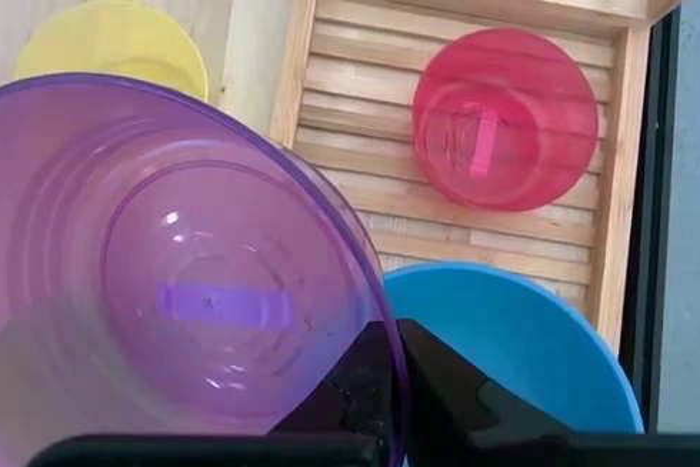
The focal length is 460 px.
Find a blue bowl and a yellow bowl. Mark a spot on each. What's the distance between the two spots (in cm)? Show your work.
Blue bowl: pixel (512, 327), depth ≈ 21.8 cm
Yellow bowl: pixel (107, 36), depth ≈ 30.6 cm
Offset across the image ≈ 29.9 cm
Depth offset = 30.6 − 21.8 = 8.8 cm
Total distance = √(offset across the image² + depth offset²) = √(29.9² + 8.8²) = 31.2 cm
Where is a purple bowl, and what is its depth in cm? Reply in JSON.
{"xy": [133, 284], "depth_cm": 13.7}
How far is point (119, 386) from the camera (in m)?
0.14
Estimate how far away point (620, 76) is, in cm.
32.8
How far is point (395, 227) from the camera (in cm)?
32.5
